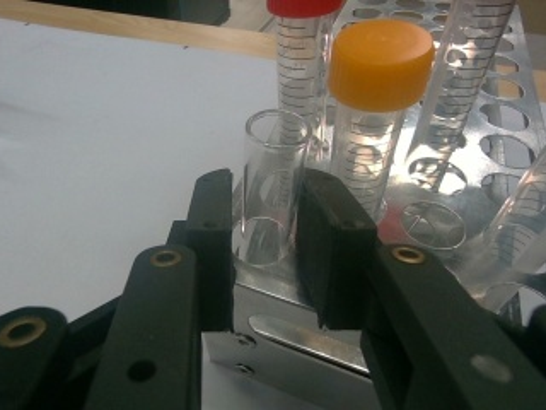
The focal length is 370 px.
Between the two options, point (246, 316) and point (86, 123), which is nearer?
point (246, 316)

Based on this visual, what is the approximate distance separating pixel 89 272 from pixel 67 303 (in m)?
0.018

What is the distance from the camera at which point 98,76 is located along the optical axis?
1.034 ft

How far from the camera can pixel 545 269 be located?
0.360ft

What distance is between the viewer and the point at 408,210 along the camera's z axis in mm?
122

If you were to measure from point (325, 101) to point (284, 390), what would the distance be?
0.368 feet

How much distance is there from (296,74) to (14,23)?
1.430 ft

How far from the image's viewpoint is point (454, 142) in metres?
0.145

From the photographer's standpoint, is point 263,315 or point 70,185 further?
point 70,185

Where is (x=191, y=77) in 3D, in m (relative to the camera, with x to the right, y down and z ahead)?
(-0.071, -0.110, 0.317)

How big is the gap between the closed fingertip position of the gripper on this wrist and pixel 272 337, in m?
0.034

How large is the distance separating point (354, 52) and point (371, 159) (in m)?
0.025

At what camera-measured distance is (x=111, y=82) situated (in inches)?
12.09

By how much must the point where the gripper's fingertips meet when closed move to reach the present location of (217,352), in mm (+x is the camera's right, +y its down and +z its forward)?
(-21, 51, 35)

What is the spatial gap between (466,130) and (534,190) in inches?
2.39

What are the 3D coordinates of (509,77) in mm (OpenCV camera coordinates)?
(109, -59, 182)

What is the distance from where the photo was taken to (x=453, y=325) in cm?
5.8

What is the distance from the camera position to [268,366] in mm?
139

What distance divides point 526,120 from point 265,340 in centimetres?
13.5

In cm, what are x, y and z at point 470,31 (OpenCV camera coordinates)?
(5.8, -5.1, 11.5)

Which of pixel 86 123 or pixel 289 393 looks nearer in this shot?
pixel 289 393

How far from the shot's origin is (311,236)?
0.089 meters

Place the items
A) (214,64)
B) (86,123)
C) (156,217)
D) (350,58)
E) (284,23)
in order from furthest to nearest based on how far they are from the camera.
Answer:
(214,64) > (86,123) > (156,217) > (284,23) > (350,58)

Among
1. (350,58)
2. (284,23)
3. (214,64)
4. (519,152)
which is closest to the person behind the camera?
(350,58)

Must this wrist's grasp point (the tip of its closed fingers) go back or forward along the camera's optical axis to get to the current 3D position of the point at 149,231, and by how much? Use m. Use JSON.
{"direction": "forward", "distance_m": 0.090}

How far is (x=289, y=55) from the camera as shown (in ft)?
0.365

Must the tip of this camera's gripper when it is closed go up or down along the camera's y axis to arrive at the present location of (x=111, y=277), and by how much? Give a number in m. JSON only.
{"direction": "down", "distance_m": 0.028}
